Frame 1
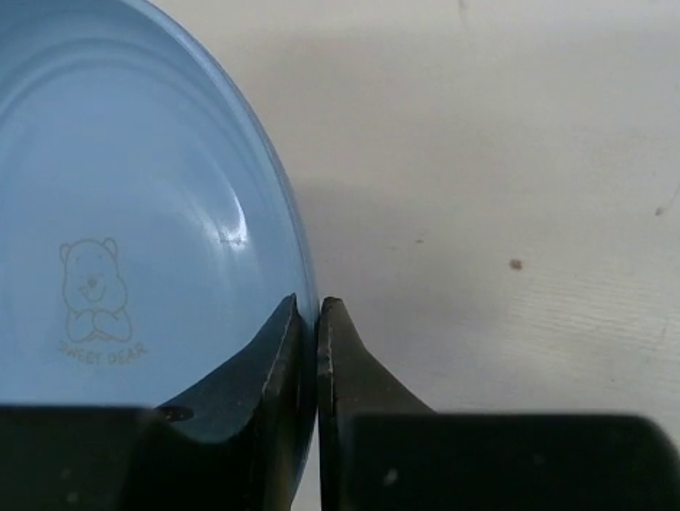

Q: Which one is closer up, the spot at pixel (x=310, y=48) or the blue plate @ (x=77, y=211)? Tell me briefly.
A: Closer: the blue plate @ (x=77, y=211)
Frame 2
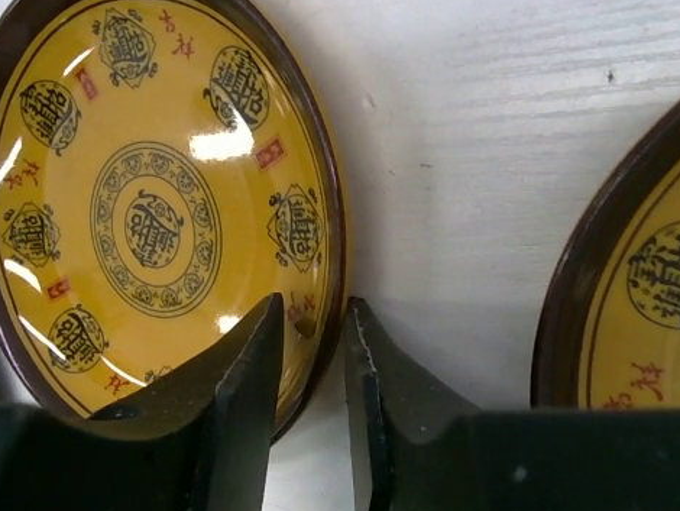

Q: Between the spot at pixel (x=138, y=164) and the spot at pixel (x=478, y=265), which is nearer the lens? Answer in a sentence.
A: That's the spot at pixel (x=478, y=265).
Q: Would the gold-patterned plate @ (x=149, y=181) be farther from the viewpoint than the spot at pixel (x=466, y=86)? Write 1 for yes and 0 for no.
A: 1
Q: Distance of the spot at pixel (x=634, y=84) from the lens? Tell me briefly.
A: About 11.1cm.
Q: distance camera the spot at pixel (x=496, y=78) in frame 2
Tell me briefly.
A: Estimated at 12.2cm.
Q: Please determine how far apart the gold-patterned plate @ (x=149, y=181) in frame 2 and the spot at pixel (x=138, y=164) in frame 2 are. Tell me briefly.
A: Somewhere around 0.7cm.
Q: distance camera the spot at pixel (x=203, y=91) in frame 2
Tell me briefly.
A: Looks like 15.3cm.
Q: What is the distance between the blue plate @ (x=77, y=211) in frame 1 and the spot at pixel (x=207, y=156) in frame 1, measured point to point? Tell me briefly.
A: About 5.8cm, straight-line.
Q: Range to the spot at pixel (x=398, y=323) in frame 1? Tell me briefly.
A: 32.3cm or so.
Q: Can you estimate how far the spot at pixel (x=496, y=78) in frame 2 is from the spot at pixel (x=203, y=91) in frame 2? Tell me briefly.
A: Approximately 7.8cm.
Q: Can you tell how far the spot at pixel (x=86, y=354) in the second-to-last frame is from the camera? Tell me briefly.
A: Close to 19.7cm.
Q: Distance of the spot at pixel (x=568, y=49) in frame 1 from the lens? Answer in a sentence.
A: The depth is 30.9cm.
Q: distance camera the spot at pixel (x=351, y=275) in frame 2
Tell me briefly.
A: 14.2cm.
